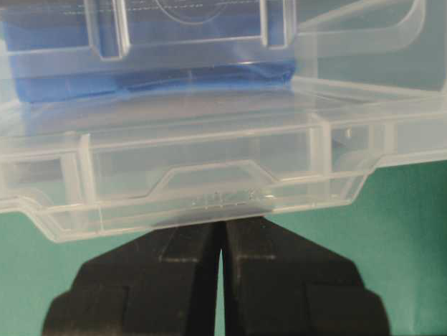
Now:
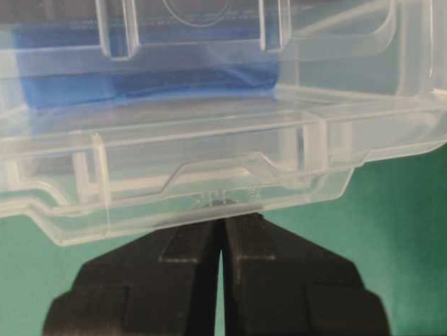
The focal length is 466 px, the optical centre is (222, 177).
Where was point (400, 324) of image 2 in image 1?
[423, 328]
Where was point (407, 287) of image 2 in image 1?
[430, 290]
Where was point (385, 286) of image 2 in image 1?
[408, 289]
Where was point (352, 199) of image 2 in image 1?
[374, 199]
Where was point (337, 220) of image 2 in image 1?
[358, 220]
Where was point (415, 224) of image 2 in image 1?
[440, 224]
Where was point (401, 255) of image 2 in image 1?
[425, 257]
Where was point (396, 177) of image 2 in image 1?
[421, 175]
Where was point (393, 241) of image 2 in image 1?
[417, 242]
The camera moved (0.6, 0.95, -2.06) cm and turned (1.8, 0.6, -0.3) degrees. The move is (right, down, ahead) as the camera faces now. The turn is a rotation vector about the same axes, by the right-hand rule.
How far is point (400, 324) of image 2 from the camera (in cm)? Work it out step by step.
Same point in image 1: (423, 328)
Lens distortion: small
With the camera's turn undone = (423, 328) rotated by (-1.8, -0.6, 0.3) degrees = (419, 345)
Shift in y = 345 − 324 = 21 px
Pixels from centre = 345 − 177 = 168 px
Depth = (focal length × move down − pixels from centre × move ahead) / shift = (466 × 0.95 − 168 × (-2.06)) / 21 = (442.7 − (-346.08)) / 21 = 788.78 / 21 = 37.6 cm
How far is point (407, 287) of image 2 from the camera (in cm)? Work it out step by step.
Same point in image 1: (430, 290)
Lens distortion: small
With the camera's turn undone = (430, 290) rotated by (-1.8, -0.6, 0.3) degrees = (425, 306)
Shift in y = 306 − 287 = 19 px
Pixels from centre = 306 − 177 = 129 px
Depth = (focal length × move down − pixels from centre × move ahead) / shift = (466 × 0.95 − 129 × (-2.06)) / 19 = (442.7 − (-265.74)) / 19 = 708.44 / 19 = 37.3 cm
